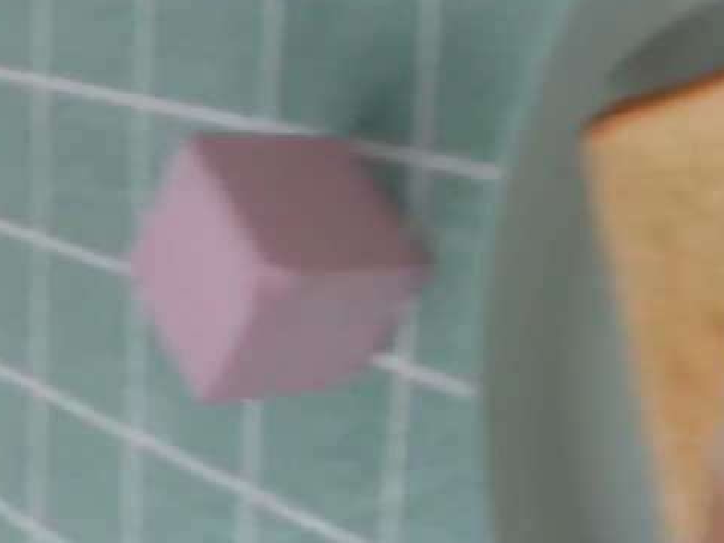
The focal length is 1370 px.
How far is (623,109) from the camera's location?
188 millimetres

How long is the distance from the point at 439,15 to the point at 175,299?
7.1cm

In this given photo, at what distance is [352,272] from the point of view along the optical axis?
0.824ft

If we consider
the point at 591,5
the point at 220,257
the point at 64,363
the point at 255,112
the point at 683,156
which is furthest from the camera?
the point at 64,363

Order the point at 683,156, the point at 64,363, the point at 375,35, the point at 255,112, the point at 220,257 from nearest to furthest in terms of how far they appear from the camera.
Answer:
the point at 683,156
the point at 220,257
the point at 375,35
the point at 255,112
the point at 64,363

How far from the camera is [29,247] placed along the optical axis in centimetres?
38.7

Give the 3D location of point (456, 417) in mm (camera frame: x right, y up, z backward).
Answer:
(17, -27, -258)

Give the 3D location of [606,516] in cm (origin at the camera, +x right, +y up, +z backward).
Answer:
(4.0, -4.0, -22.1)

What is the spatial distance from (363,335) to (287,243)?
0.031 meters

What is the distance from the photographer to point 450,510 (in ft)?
0.858

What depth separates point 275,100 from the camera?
0.295 metres

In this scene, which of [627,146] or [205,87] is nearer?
[627,146]

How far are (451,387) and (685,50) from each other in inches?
3.30

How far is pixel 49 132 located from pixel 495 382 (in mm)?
187

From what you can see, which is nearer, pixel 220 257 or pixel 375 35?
pixel 220 257

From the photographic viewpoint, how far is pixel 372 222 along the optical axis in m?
0.261

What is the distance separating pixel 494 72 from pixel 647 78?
0.041 metres

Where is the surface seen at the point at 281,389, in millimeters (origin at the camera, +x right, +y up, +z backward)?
(-15, -23, -269)

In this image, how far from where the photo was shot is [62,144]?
368 mm

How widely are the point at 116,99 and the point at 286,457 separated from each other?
0.328 ft

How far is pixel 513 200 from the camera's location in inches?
8.60

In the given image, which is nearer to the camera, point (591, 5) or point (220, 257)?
point (591, 5)

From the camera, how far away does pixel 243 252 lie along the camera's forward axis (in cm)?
24.2
